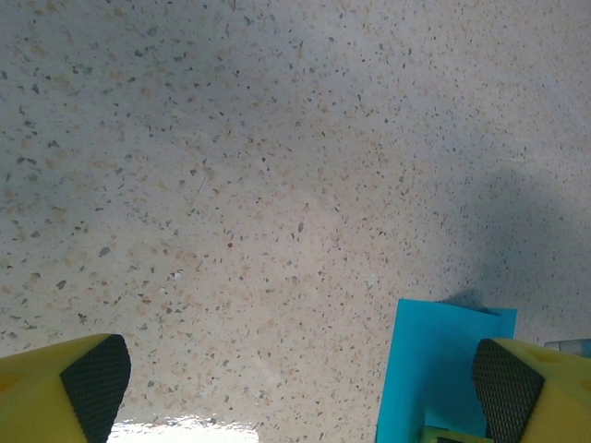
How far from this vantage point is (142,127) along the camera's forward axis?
14.9 centimetres

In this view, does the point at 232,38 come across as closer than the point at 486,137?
Yes

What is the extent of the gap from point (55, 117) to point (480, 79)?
0.289m

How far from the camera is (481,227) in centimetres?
29.4

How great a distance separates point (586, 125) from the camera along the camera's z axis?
40.3 centimetres

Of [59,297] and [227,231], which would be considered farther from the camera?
[227,231]

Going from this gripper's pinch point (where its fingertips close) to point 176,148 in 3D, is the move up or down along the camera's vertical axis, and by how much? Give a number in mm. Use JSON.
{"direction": "up", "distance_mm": 66}

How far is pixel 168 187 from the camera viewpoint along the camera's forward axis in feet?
0.511

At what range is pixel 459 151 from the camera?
272 millimetres

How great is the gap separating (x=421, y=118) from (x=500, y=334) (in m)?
0.208

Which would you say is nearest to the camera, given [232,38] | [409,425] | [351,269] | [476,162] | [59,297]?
[59,297]

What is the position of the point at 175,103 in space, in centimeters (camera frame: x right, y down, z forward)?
(-5.2, -5.1, 15.6)

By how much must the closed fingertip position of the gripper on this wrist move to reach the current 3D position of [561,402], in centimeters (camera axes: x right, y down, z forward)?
(4.6, -0.2, -3.0)

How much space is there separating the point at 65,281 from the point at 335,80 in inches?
6.50

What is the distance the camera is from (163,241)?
0.156 metres

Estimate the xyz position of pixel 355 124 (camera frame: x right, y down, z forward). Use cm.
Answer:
(3.6, -5.7, 21.3)

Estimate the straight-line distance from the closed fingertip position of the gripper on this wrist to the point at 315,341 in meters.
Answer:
0.117

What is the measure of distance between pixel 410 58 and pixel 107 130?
0.630ft

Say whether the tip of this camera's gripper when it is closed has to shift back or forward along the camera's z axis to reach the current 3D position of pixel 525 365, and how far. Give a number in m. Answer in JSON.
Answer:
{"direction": "back", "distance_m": 0.021}

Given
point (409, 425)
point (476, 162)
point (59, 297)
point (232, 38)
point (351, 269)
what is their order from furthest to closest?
point (476, 162) > point (409, 425) > point (351, 269) > point (232, 38) > point (59, 297)

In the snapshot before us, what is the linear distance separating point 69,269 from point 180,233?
44mm

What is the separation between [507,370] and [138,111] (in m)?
0.153

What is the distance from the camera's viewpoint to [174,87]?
155 millimetres

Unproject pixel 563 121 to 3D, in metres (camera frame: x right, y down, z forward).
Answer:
(0.279, -0.104, 0.370)

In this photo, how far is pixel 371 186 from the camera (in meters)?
0.223

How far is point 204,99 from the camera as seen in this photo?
6.41 inches
